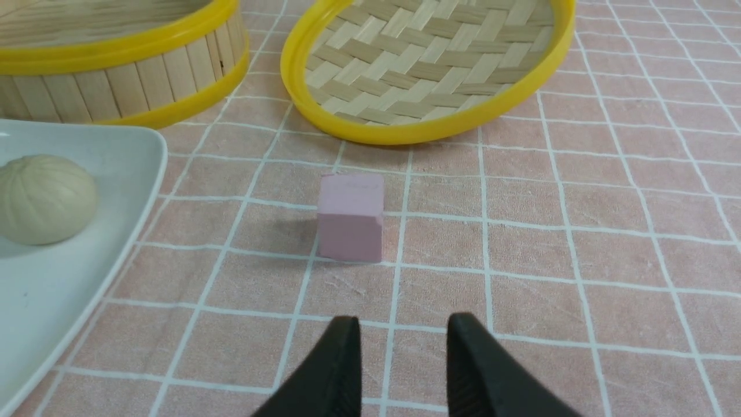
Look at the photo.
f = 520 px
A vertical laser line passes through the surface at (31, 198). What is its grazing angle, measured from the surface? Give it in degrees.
40
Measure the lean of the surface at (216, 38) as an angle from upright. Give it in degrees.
3
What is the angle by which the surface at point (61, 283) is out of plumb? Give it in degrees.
89
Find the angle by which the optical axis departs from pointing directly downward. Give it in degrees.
48
